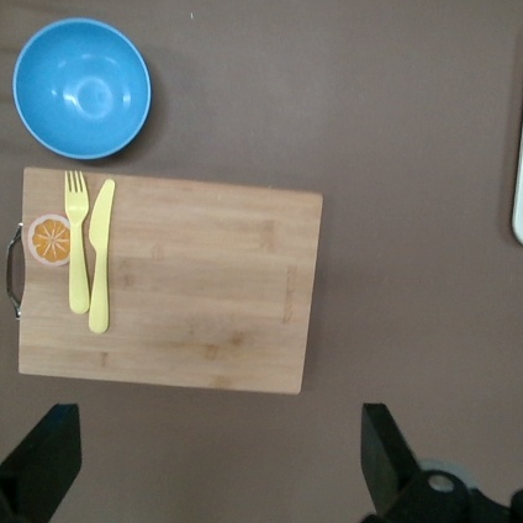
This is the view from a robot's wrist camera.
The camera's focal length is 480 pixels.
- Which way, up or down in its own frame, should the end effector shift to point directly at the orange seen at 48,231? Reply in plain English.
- The gripper should go up.
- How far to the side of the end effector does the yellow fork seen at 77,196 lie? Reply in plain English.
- Roughly 18.0cm to the left.
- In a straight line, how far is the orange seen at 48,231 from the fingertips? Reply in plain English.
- The gap is 42.0cm.
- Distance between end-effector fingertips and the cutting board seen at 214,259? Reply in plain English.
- It's 37.6cm.
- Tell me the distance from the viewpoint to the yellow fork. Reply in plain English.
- Estimated at 51.7cm.
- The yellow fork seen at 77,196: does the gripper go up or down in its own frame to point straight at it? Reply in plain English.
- It's up.
